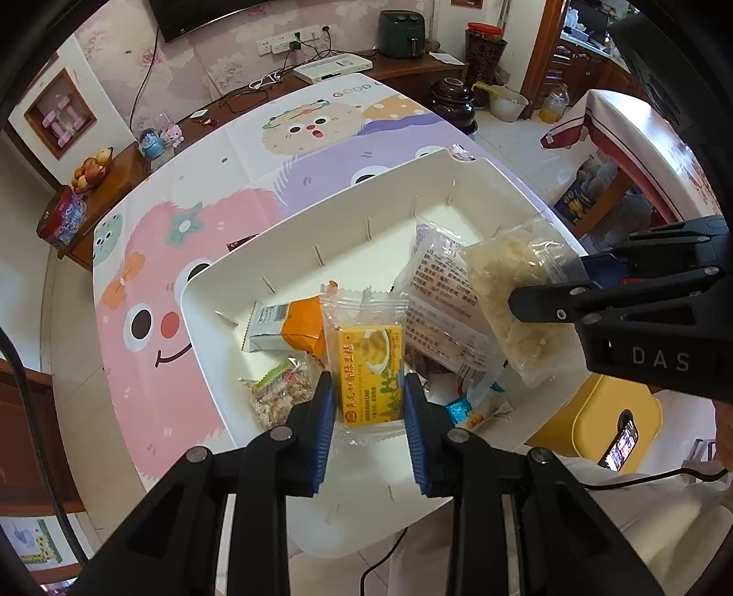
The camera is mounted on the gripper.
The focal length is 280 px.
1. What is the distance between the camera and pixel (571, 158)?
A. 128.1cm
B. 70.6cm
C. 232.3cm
A.
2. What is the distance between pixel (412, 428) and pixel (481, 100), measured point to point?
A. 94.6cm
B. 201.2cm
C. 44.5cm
B.
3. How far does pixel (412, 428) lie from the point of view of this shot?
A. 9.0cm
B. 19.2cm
A.
